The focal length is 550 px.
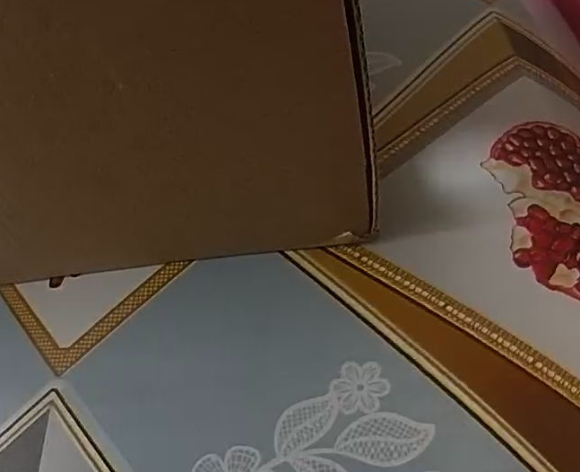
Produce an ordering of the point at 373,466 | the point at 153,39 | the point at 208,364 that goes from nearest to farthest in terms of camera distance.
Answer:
the point at 153,39
the point at 373,466
the point at 208,364

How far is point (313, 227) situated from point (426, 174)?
41 mm

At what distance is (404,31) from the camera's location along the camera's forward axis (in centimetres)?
19.6

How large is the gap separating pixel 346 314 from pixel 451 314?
2.7 centimetres

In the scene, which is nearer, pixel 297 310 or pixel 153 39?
pixel 153 39

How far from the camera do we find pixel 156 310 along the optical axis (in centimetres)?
14.9

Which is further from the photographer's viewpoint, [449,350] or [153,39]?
[449,350]

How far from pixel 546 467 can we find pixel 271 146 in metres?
0.094

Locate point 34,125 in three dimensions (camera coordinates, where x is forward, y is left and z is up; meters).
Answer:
(0.105, 0.052, 0.025)

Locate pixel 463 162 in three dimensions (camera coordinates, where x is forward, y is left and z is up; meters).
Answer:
(0.159, -0.052, 0.023)

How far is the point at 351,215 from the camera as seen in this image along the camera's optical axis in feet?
0.454

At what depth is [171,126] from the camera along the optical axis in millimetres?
109

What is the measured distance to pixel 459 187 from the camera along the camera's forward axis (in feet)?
0.504

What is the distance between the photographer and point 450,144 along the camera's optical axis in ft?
0.535

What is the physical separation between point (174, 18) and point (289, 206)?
0.059 m

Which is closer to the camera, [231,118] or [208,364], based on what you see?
[231,118]

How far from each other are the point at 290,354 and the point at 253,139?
0.054 m

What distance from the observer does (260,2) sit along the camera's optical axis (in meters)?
0.086

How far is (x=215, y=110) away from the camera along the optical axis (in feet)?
0.350

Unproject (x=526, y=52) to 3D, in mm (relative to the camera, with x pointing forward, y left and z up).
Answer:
(182, -88, 69)

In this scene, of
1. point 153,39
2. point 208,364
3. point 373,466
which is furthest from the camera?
point 208,364

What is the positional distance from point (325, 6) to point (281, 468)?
0.097 metres

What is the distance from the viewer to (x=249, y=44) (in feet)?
0.305
